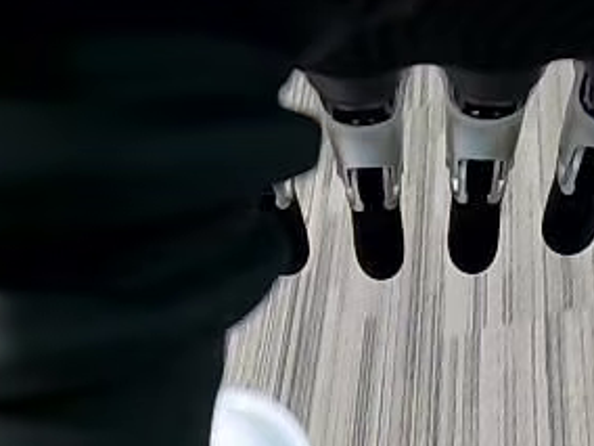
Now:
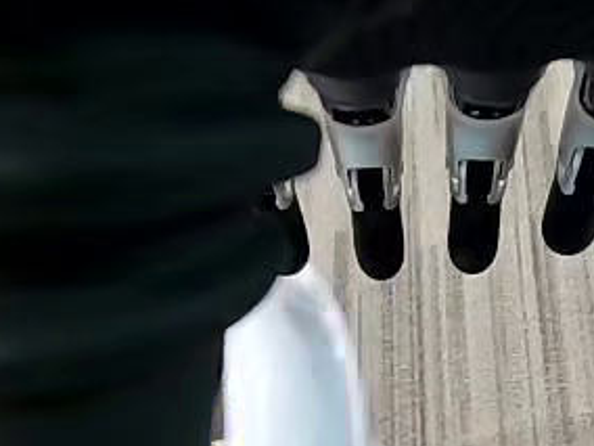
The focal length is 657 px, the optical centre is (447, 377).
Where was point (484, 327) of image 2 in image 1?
[495, 418]
